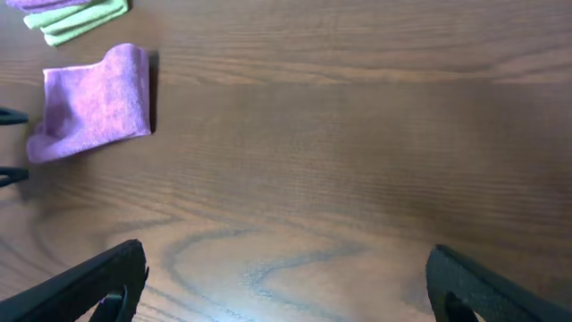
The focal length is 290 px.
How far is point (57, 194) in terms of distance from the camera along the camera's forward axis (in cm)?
37.7

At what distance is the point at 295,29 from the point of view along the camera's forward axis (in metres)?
0.391

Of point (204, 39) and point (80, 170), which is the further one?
point (204, 39)

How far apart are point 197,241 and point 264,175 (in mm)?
96

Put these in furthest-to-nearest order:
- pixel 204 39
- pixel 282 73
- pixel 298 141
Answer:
pixel 204 39 > pixel 282 73 > pixel 298 141

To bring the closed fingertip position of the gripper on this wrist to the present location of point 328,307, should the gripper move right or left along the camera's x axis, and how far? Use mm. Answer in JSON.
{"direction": "right", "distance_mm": 38}

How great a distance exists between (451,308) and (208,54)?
41.5 centimetres

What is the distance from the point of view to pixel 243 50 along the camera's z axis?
0.399 meters

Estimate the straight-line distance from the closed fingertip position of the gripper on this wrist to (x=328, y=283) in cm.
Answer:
17.8

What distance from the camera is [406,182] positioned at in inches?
10.73

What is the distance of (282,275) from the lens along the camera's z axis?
0.265 meters

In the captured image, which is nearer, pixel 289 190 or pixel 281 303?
pixel 281 303

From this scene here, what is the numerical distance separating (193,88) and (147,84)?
0.064 m

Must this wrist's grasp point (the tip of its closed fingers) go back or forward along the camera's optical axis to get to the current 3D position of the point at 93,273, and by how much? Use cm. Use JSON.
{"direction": "back", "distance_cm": 2.3}

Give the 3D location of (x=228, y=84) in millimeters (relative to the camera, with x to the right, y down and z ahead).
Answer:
(-72, -99, 380)

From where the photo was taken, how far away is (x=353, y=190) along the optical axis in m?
0.281

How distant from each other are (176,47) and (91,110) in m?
0.151

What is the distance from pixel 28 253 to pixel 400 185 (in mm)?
436

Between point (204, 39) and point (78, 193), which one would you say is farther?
point (204, 39)

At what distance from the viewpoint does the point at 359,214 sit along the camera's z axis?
0.271 meters

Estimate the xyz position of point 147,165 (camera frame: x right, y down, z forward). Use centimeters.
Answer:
(-16.8, 0.8, 35.8)

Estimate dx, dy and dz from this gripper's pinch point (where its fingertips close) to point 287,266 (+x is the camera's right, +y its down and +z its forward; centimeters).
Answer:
(0.4, 6.4, 17.3)

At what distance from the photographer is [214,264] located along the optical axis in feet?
0.938

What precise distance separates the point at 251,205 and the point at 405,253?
5.97 inches

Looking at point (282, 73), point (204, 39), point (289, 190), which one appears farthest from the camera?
point (204, 39)

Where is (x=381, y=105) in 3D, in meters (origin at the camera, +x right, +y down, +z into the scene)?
(0.105, -0.059, 0.312)

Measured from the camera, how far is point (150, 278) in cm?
29.6
